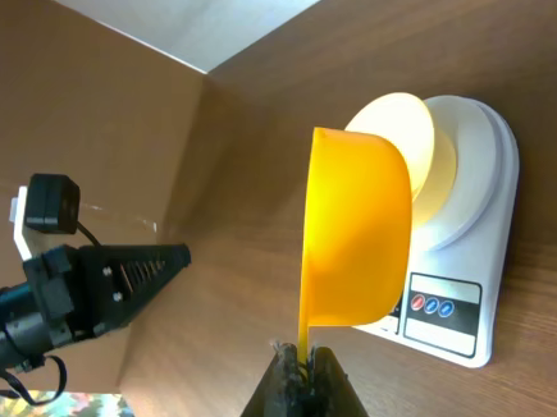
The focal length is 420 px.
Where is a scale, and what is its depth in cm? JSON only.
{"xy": [438, 322], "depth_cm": 33.0}
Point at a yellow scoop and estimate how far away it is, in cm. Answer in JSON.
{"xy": [359, 189], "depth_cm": 10.3}
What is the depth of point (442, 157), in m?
0.308
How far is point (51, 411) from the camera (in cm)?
227.6
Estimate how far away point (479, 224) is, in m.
0.318
